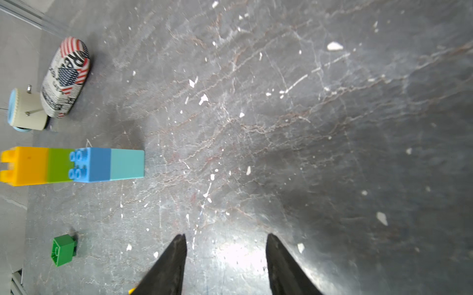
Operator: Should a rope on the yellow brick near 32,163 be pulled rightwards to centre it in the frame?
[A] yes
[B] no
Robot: A
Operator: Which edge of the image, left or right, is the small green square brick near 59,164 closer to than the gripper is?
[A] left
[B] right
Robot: A
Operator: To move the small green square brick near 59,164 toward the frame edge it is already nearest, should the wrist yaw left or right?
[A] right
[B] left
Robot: A
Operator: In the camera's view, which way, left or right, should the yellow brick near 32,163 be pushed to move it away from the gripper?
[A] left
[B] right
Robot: A
